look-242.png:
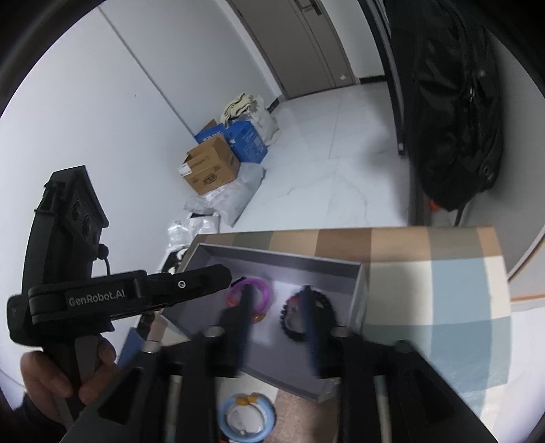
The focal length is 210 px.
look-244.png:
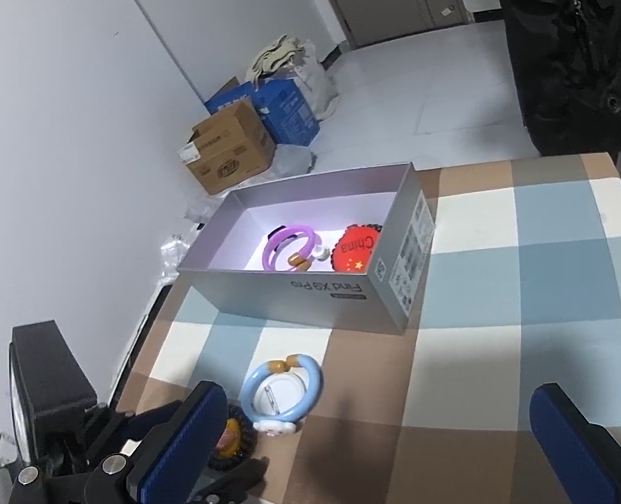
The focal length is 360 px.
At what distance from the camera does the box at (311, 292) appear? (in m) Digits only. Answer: 0.218
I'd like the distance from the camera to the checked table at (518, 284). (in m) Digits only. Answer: 0.196
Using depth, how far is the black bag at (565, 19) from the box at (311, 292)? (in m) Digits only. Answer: 0.370
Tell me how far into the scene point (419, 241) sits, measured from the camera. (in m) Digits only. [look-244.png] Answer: 0.237
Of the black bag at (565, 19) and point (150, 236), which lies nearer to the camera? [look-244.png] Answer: black bag at (565, 19)
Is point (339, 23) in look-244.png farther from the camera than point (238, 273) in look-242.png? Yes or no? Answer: yes
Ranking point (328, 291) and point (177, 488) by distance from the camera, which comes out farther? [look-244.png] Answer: point (328, 291)
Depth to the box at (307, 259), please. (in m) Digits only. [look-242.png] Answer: 0.161
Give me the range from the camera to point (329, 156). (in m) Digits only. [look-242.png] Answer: 1.063
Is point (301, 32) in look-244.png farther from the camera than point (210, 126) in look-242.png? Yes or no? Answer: yes
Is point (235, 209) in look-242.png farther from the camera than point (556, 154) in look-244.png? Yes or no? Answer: yes
